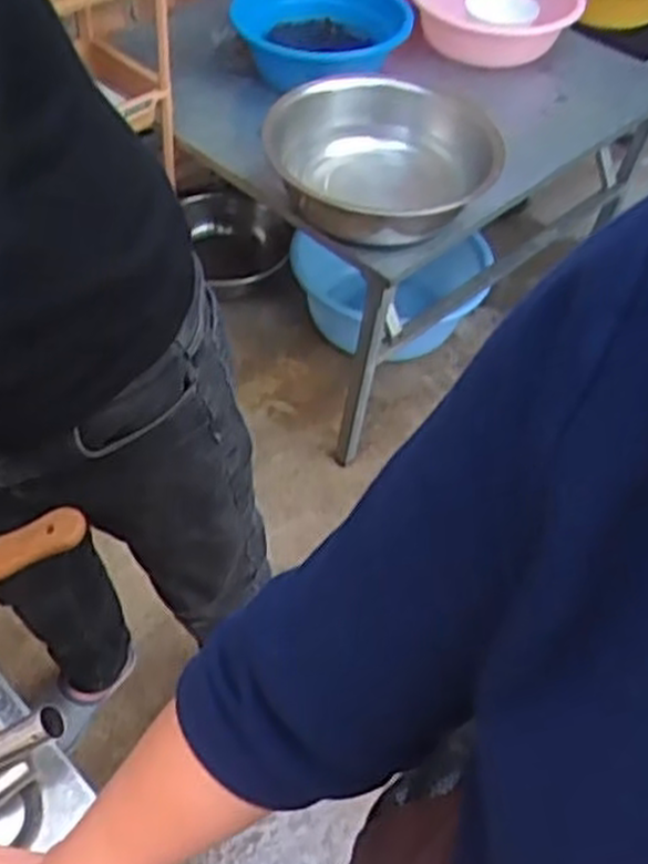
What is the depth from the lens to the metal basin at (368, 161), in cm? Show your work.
Edge pixels: (266, 155), (504, 155)
Actual size across the line of sight ≈ 40.0 cm
Apparent size = 504 - 266 = 238 px
Focal length ≈ 870 px
Distance from the camera = focal length · actual size / apparent size = 870 · 40.0 / 238 = 146.2 cm
